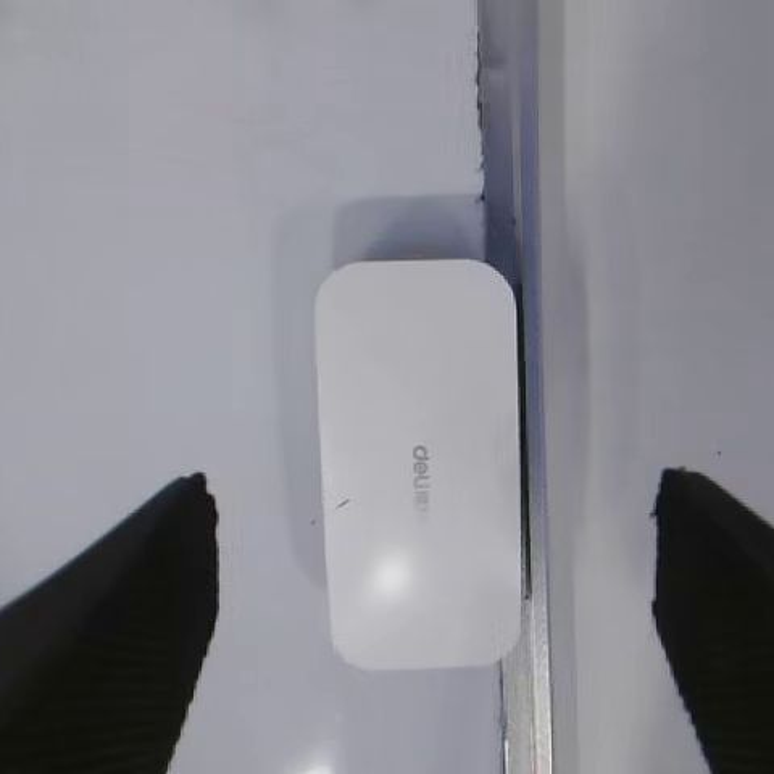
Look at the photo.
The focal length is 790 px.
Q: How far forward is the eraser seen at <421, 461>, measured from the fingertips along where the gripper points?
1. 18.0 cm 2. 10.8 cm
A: 2
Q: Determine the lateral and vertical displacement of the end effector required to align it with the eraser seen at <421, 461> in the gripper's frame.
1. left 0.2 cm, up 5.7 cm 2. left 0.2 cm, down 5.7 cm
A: 2
